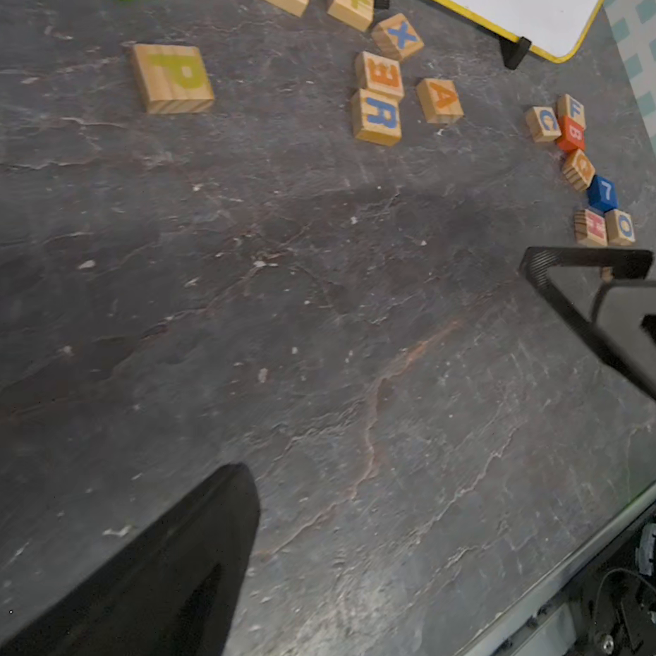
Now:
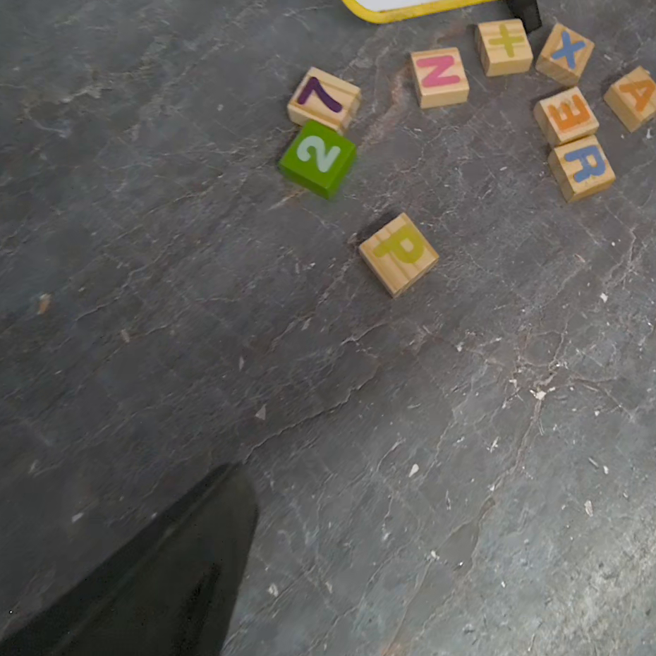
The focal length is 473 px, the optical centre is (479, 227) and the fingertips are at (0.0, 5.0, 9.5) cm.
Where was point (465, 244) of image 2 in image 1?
[245, 114]
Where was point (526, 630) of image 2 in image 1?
[142, 458]
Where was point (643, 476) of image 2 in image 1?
[327, 369]
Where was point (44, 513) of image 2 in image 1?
out of view
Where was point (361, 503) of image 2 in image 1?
[1, 266]
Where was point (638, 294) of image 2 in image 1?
[383, 233]
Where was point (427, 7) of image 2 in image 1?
out of view
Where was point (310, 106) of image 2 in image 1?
out of view
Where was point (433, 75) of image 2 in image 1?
out of view
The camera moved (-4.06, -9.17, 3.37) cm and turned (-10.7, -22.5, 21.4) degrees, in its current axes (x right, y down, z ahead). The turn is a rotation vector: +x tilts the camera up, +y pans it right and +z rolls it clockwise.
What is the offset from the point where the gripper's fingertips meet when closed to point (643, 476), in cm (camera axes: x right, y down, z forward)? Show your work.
Same point in image 1: (327, 369)
Lens distortion: small
Corrected for the turn = (327, 369) rotated by (10.7, 22.5, -21.4) degrees = (558, 284)
Disparity in y = 284 - 476 = -192 px
Pixels from centre = 284 - 227 = 57 px
Depth = (focal length * move down - pixels from centre * move ahead) / disparity = (473 * (-9.17) - 57 * 3.37) / (-192) = (-4337.41 - 192.09) / (-192) = -4529.5 / (-192) = 23.6 cm
Right of the camera: about 8.2 cm
Down from the camera: about 11.7 cm
Offset = (right, down, depth) - fingertips = (8.2, 11.7, 23.6) - (0.0, 5.0, 9.5) = (8.2, 6.7, 14.1) cm
Between the fingers? no
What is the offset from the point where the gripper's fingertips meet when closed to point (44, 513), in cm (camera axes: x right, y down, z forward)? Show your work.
Same point in image 1: out of view, so can't triangulate
Estimated depth: about 19.6 cm
Right of the camera: about -18.1 cm
Down from the camera: about 11.1 cm
Offset = (right, down, depth) - fingertips = (-18.1, 11.1, 19.6) - (0.0, 5.0, 9.5) = (-18.1, 6.1, 10.1) cm
Between the fingers? no
